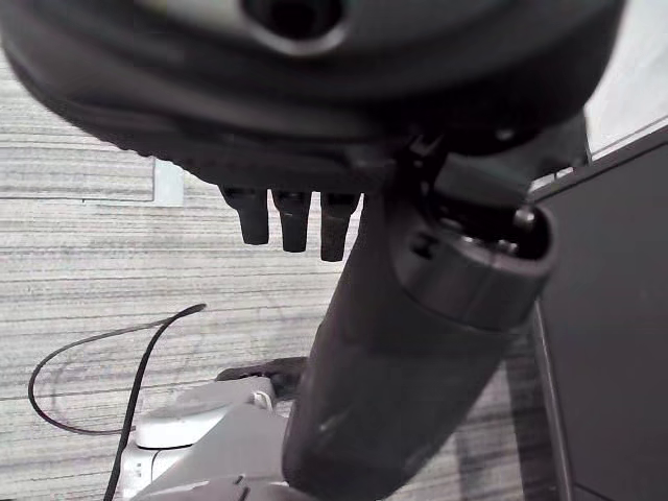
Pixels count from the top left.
Point x=397, y=232 has a depth from the camera of 61 millimetres.
Point x=237, y=207 has a depth from the camera of 109 millimetres.
Point x=61, y=234 has a depth from the camera of 575 millimetres.
Point x=640, y=214 has a depth from the camera of 341 millimetres.
Point x=412, y=129 has a depth from the camera of 50 millimetres.
Point x=404, y=456 has a depth from the camera of 99 millimetres.
Point x=58, y=31 has a depth from the camera of 46 millimetres.
Point x=412, y=129 lies at a distance from point x=404, y=456 of about 96 millimetres.
